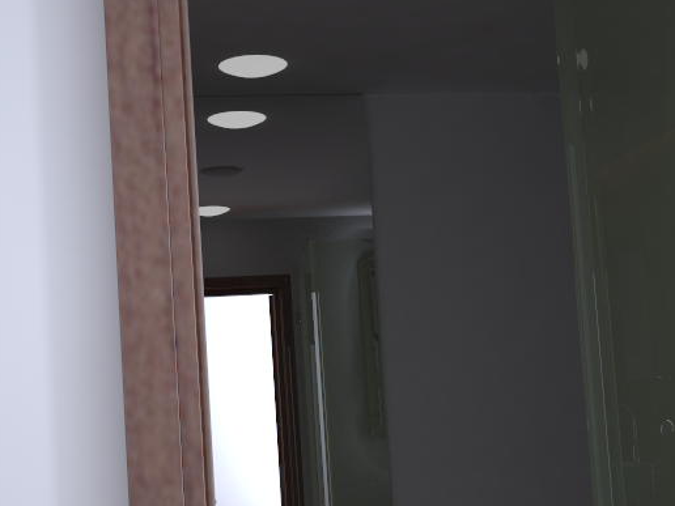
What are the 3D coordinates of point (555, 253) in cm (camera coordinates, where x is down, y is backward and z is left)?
(0, -418, -79)

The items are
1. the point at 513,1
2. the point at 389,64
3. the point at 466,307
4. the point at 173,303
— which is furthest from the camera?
the point at 466,307

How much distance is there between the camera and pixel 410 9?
331 cm

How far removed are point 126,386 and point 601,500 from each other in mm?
1291

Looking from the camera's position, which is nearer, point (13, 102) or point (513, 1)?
point (13, 102)

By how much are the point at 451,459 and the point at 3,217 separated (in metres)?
2.93

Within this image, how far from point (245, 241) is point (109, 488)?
2740 millimetres

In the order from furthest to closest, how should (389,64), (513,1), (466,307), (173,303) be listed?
1. (466,307)
2. (389,64)
3. (513,1)
4. (173,303)

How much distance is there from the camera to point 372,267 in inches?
159

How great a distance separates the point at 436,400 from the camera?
4030mm

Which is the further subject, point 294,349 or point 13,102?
point 294,349

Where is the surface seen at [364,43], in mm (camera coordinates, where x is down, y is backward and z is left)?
(-637, -3586, -83)

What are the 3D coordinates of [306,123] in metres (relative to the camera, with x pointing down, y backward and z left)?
(-0.45, -4.08, 0.11)

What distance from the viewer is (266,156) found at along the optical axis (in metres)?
4.04

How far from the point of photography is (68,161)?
1.30 m

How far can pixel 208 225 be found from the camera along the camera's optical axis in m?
3.97

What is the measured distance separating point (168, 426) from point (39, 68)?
0.43 metres

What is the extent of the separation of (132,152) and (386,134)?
2.92m

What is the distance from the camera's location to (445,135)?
4.18 meters

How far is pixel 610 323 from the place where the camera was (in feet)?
7.25

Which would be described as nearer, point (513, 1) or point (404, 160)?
point (513, 1)

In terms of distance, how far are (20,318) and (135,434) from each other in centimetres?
19

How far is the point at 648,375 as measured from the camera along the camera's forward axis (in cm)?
205
